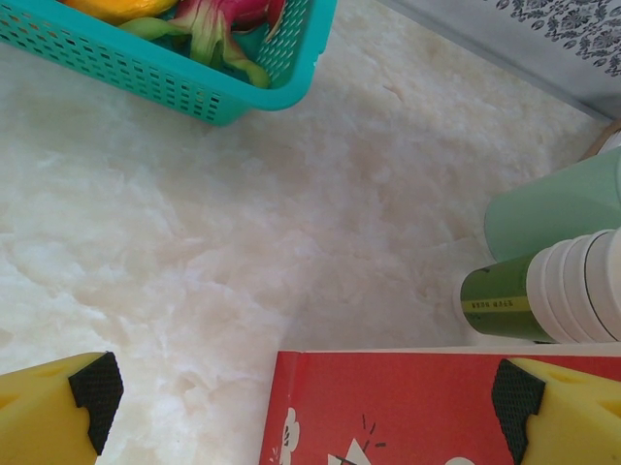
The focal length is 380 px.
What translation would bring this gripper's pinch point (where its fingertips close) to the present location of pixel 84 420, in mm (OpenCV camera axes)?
(-48, 6, -12)

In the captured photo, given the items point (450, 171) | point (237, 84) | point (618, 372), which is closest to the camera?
point (618, 372)

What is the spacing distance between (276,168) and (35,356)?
22.8 centimetres

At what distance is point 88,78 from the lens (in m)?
0.30

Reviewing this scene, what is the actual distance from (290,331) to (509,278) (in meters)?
0.19

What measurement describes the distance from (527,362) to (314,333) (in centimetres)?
24.4

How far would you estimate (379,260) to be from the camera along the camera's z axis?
363 mm

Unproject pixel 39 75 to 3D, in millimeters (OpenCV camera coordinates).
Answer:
(-202, -123, 288)

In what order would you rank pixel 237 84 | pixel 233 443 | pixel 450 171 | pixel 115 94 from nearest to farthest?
pixel 237 84 → pixel 233 443 → pixel 115 94 → pixel 450 171

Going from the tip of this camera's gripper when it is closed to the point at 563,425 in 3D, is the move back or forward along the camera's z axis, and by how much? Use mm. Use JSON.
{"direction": "back", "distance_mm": 23}

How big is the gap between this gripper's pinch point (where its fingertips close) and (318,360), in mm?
156

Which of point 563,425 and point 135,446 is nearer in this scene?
point 563,425

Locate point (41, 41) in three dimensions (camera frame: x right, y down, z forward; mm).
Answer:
(-178, -132, 256)

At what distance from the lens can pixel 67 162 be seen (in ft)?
0.92

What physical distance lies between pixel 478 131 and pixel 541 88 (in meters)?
0.18

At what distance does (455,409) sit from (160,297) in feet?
0.71

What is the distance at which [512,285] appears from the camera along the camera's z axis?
0.31m

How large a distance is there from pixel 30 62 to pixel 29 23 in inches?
2.57

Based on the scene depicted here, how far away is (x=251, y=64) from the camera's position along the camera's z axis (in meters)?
0.28

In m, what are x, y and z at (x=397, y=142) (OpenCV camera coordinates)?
(0.099, -0.099, 0.405)

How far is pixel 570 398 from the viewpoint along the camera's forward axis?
0.230 feet

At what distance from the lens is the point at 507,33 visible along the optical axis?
0.50 m

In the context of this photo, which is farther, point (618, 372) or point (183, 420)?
point (183, 420)

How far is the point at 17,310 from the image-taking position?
0.25m

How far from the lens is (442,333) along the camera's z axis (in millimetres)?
370

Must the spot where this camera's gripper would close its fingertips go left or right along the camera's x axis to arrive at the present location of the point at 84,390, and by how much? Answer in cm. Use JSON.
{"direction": "left", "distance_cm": 4.8}
